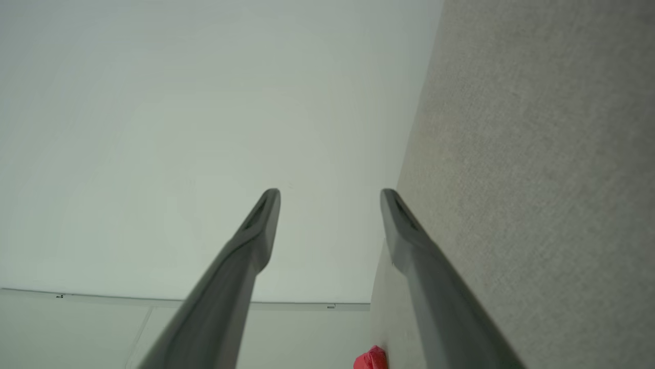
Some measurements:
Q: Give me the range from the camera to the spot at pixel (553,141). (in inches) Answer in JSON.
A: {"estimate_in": 5.8}
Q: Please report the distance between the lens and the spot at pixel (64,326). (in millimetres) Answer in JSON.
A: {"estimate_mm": 900}
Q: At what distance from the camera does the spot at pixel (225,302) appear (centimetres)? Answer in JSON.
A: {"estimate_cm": 6.5}
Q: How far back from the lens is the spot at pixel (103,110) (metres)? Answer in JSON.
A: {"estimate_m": 0.628}
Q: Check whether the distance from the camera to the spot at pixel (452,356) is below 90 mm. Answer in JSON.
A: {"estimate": true}
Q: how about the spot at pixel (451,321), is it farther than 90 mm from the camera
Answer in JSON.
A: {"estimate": false}
